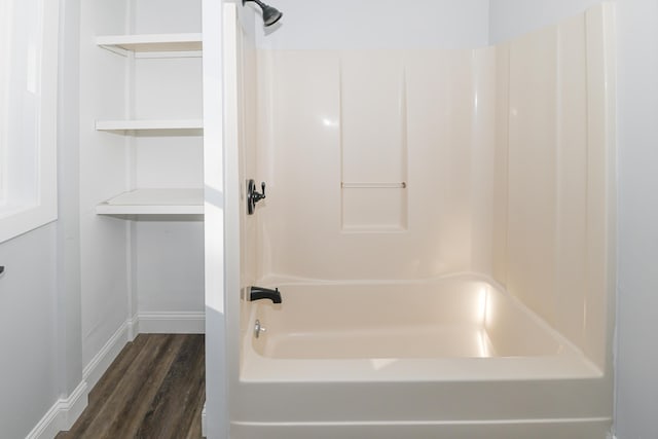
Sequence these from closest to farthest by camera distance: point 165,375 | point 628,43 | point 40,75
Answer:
point 628,43 → point 40,75 → point 165,375

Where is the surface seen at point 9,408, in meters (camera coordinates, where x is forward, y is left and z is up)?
(1.65, 1.10, -0.65)

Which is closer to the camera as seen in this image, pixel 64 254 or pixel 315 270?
pixel 64 254

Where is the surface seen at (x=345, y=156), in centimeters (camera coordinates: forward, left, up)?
(269, -9, 35)

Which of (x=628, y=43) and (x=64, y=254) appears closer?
(x=628, y=43)

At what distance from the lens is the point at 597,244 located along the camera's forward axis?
165 cm

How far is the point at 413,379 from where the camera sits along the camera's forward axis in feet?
5.29

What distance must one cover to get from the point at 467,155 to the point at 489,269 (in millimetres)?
652

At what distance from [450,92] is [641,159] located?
1310 millimetres

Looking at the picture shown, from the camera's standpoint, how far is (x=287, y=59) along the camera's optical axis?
2.63m

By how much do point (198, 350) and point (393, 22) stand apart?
7.03 feet

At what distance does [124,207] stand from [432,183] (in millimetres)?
1626

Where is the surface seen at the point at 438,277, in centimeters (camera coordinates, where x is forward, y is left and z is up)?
(274, -62, -33)

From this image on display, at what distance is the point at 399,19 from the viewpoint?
106 inches

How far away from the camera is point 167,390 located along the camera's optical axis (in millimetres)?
2293

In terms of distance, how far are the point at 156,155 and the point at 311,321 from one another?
4.40 ft

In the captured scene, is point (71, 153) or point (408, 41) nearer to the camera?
point (71, 153)

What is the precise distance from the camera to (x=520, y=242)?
2.28 m

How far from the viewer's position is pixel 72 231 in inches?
81.3

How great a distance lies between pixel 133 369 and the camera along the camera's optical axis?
8.25 feet

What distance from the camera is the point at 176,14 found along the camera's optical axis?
2785mm

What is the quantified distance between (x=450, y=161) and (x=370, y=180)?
456 mm

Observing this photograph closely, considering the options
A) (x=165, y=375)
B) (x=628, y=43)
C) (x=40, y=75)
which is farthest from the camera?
(x=165, y=375)
